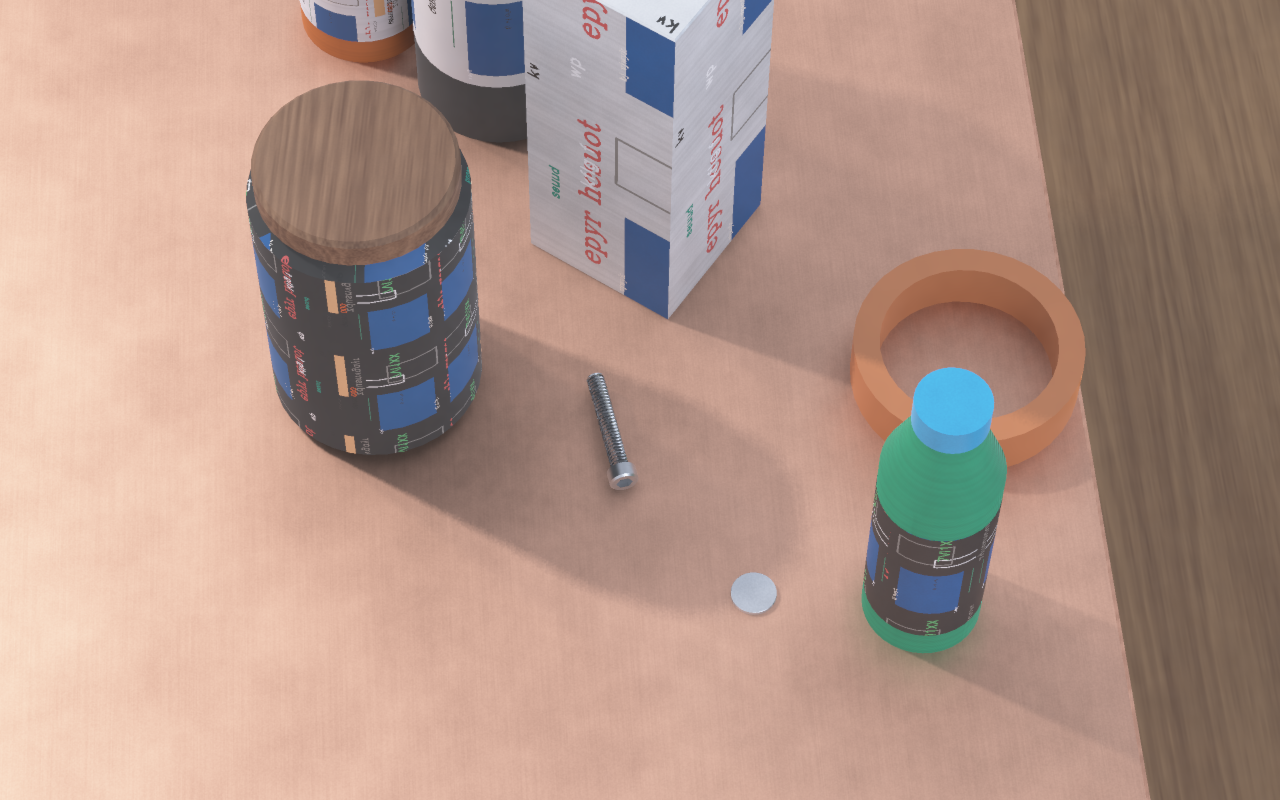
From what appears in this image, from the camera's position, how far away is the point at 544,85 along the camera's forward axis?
1.34 m

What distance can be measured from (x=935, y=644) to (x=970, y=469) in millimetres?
121

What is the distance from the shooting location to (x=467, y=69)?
1.43m

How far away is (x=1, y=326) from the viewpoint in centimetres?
141.5

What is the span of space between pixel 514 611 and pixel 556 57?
0.23 m

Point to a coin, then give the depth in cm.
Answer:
(753,593), 134.5 cm

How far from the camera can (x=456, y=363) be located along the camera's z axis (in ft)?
4.43

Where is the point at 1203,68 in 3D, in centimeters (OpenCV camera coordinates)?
(45.9, -27.0, 266.6)

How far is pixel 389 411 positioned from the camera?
4.421ft

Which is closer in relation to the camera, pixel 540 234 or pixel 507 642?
pixel 507 642

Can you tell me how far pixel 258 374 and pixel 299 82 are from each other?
0.16 metres

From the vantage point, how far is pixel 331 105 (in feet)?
4.23

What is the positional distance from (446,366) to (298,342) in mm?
64

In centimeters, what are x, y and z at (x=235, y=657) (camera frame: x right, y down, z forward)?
(-16.4, 10.5, 132.9)

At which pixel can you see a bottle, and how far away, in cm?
(935, 516), 124.2 cm

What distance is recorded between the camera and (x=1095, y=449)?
8.099 feet

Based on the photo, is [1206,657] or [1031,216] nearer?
[1031,216]

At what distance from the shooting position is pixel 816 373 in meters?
1.41

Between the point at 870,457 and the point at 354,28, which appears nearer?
the point at 870,457
